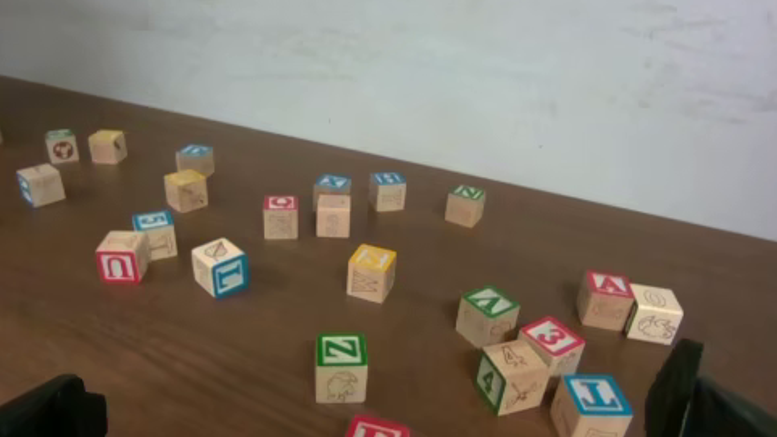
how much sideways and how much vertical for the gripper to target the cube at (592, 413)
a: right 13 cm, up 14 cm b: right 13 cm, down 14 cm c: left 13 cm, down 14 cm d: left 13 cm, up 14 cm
b
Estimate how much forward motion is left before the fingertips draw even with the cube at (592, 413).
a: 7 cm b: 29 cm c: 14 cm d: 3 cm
c
